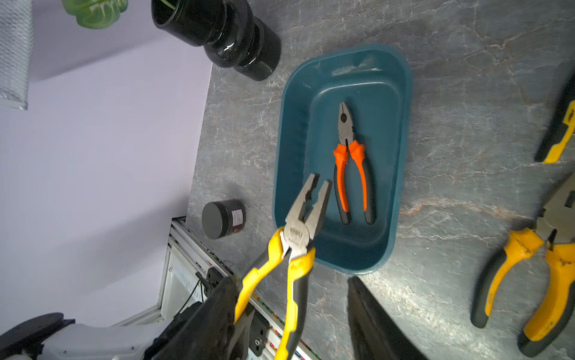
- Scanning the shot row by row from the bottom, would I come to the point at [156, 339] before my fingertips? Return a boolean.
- True.
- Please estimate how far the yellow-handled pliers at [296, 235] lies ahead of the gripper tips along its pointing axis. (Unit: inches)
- Along the tool axis, the yellow-handled pliers at [296, 235] sits beyond the tool tip by 2.2 inches.
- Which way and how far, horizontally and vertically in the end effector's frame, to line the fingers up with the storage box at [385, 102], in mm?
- Aligning the claw with the storage box at [385, 102] in gripper coordinates takes 127 millimetres right and 48 millimetres up.
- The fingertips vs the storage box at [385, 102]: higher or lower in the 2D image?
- In the 2D image, the fingertips appear lower than the storage box at [385, 102].
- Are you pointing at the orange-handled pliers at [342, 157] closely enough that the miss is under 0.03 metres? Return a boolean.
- false
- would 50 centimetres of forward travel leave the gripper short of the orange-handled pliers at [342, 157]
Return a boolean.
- false
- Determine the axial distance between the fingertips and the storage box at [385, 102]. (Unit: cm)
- The storage box at [385, 102] lies ahead of the gripper tips, along the gripper axis, by 21.9 centimetres.
